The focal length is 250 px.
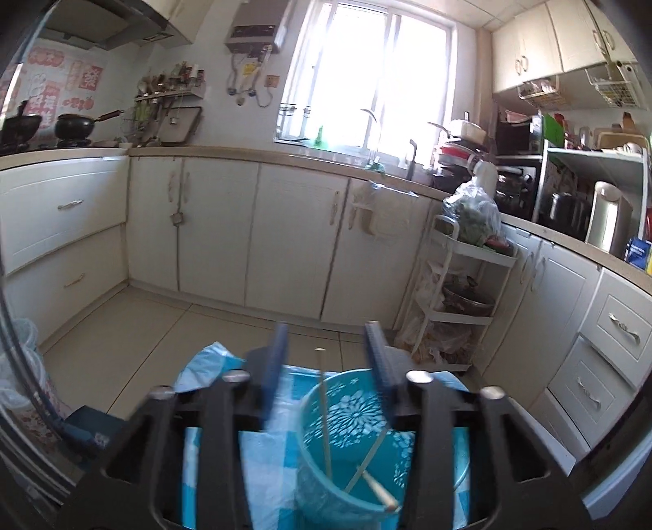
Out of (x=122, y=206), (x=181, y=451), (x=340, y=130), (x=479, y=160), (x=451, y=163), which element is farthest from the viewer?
(x=340, y=130)

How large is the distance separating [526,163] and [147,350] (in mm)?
1994

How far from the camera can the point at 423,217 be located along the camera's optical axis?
39.72 inches

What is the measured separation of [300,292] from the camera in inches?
44.66

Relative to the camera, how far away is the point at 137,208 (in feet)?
3.175

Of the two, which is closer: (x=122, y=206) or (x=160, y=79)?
(x=122, y=206)

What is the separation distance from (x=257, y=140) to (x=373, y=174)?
0.842 meters

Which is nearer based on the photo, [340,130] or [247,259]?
[247,259]

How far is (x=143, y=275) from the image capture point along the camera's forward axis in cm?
109.9

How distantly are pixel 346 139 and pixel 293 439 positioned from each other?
1.564 metres

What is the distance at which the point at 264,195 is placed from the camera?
0.985 m

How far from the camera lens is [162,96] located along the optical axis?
3.608 feet

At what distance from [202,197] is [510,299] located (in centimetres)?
139.3

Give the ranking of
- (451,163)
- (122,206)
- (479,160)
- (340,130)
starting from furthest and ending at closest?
(340,130) → (451,163) → (479,160) → (122,206)

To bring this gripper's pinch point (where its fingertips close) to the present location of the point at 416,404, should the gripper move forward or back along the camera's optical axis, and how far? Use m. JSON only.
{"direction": "back", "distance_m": 0.063}

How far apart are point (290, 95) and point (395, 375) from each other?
1677mm

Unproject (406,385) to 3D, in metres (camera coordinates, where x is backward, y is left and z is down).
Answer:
(-0.074, -0.028, 0.040)

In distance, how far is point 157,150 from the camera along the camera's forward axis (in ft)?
2.897

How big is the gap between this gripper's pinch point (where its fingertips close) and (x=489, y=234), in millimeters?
898

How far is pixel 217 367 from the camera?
1.107 ft

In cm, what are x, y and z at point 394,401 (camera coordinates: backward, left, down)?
(-6.9, -2.2, 4.4)

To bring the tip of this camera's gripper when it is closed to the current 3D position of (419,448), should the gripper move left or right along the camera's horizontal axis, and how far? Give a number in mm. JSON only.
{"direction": "right", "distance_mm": 24}

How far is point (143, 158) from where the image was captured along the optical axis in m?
0.889

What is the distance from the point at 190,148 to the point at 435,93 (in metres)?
1.595

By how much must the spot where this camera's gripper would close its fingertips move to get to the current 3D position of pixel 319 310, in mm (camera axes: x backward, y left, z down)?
(-1035, 22, 178)

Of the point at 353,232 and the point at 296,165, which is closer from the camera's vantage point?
the point at 296,165

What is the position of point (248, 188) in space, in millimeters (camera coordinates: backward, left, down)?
(-973, 313, -318)
